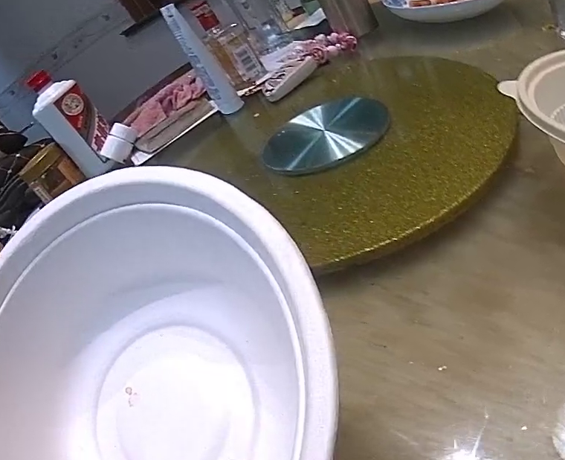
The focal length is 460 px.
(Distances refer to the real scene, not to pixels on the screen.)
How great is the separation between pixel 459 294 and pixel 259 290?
0.156 metres

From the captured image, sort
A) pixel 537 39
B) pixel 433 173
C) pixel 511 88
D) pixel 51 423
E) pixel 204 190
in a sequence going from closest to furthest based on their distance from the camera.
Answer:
pixel 204 190, pixel 51 423, pixel 511 88, pixel 433 173, pixel 537 39

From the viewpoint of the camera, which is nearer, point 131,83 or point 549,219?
point 549,219

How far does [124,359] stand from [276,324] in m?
0.073

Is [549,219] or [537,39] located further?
[537,39]

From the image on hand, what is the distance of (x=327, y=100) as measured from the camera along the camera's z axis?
18.34 inches

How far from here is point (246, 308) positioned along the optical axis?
6.03 inches

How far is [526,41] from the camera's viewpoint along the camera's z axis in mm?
455

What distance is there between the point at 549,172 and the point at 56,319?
32.1cm

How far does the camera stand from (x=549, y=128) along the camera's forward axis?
8.12 inches

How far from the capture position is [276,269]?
0.380ft

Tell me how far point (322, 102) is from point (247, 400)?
0.373 meters

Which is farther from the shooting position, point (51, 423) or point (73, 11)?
point (73, 11)

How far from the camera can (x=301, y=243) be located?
314 millimetres

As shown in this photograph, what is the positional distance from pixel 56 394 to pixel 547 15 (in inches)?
26.31

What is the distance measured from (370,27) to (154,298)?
1.817 feet

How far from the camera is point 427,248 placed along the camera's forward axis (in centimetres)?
28.8

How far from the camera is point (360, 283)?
292mm

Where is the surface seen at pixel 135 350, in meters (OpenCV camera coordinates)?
(-0.059, 0.046, 0.171)

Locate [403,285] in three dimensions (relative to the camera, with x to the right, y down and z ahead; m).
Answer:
(0.075, 0.032, 0.275)

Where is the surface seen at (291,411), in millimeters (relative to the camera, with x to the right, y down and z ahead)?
(3, 55, 132)

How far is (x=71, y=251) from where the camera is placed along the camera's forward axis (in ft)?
0.529

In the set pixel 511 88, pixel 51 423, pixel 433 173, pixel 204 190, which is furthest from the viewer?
pixel 433 173
